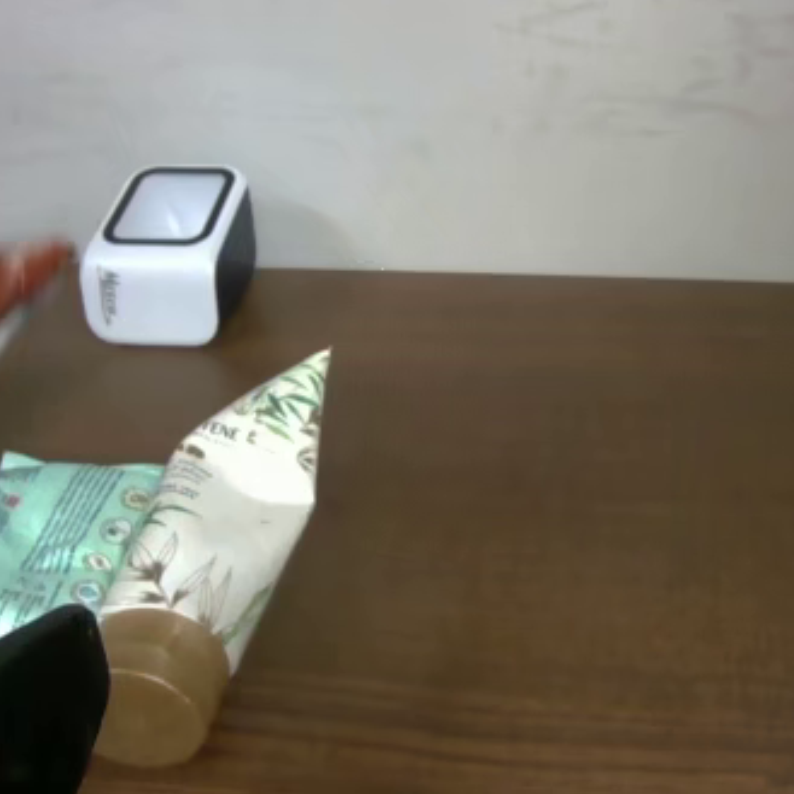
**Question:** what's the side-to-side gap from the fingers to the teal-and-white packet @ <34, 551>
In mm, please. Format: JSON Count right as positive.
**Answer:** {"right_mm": -176}

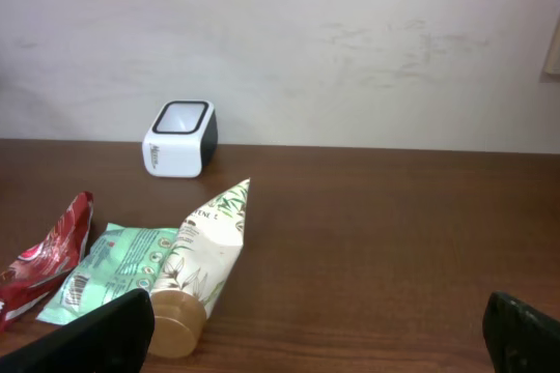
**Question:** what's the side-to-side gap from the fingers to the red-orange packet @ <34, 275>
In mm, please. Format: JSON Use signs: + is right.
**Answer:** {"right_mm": -260}

